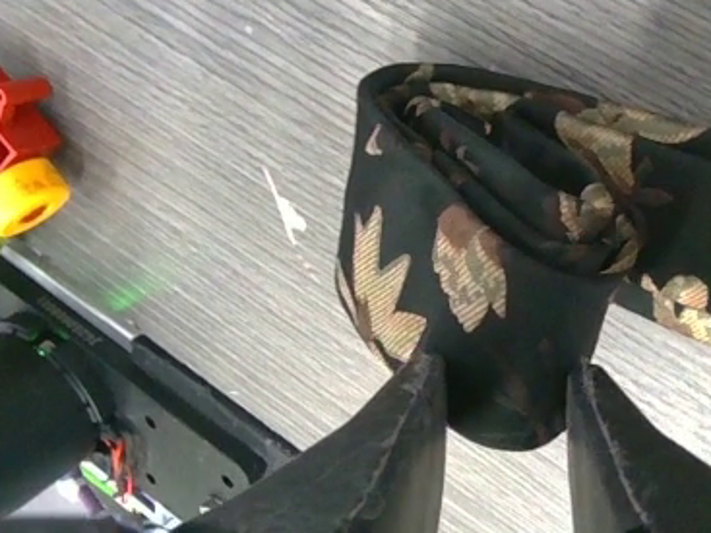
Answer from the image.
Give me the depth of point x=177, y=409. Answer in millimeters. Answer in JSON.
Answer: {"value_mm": 333}
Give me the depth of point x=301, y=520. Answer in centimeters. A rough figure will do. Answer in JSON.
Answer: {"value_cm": 8}
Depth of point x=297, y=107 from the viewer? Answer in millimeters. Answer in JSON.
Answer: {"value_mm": 224}
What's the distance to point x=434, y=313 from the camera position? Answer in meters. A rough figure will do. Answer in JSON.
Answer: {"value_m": 0.15}
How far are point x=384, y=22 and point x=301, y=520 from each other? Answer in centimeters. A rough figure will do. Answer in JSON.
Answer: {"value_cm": 14}
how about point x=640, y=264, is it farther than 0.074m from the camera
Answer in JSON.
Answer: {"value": true}
